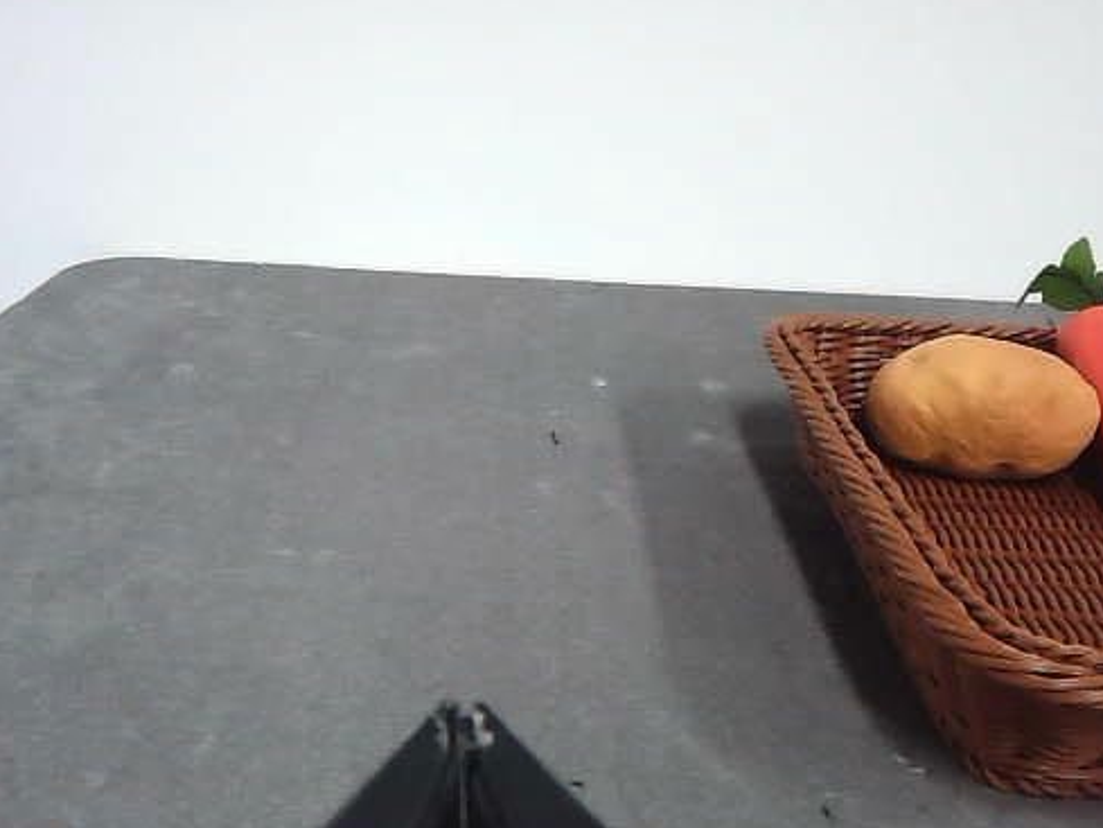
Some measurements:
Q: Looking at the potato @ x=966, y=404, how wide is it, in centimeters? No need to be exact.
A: Probably around 6 cm.
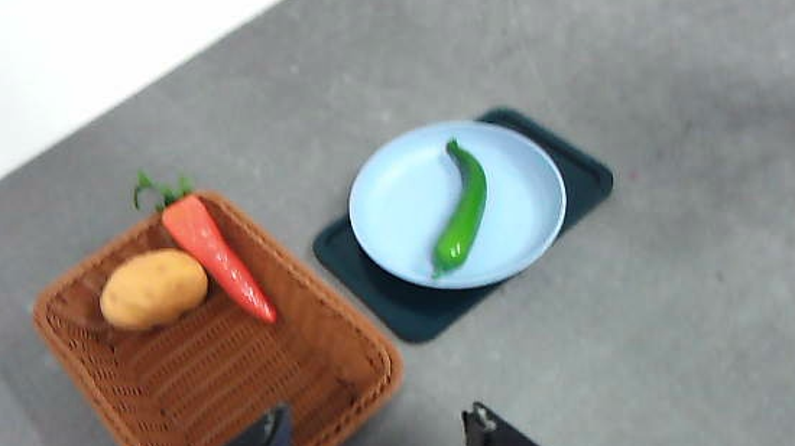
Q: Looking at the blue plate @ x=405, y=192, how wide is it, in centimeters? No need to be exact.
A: Probably around 21 cm.
